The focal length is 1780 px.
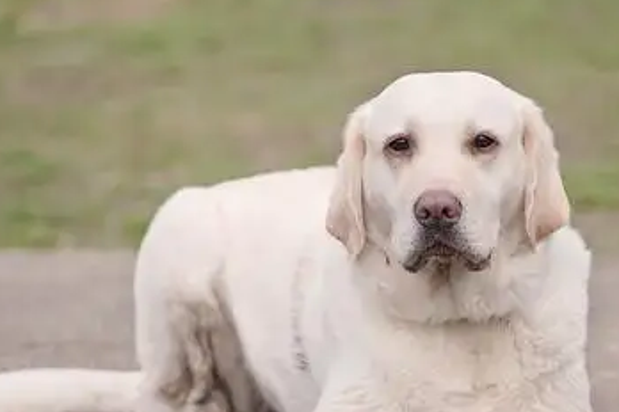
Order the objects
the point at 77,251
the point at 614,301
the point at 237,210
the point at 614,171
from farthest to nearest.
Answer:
the point at 614,171 → the point at 77,251 → the point at 614,301 → the point at 237,210

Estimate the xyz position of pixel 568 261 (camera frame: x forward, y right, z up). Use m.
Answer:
(4.32, 0.63, -0.14)

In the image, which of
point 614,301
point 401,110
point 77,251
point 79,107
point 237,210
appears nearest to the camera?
point 401,110

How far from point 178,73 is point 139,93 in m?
0.46

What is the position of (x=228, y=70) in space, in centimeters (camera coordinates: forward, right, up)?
(1157, -52, 88)

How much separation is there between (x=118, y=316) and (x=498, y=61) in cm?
563

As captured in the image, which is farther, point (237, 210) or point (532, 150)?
point (237, 210)

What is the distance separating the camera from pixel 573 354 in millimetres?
4229

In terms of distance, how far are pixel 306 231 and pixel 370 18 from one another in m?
8.10

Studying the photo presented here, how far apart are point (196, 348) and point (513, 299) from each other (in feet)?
3.78

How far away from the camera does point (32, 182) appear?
30.4 ft

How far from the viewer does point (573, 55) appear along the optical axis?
1155cm

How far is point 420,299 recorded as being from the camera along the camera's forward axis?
4146 millimetres

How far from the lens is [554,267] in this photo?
4250 mm

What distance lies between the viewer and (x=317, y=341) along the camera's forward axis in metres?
4.42

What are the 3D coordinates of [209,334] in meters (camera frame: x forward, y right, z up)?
(4.99, -0.28, -0.36)

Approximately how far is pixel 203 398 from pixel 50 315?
150cm

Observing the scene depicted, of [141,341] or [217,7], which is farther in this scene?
[217,7]

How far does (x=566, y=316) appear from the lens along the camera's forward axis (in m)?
4.24

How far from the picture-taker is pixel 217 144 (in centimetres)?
998

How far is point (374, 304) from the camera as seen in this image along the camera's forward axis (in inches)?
166

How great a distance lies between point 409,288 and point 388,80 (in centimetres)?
721
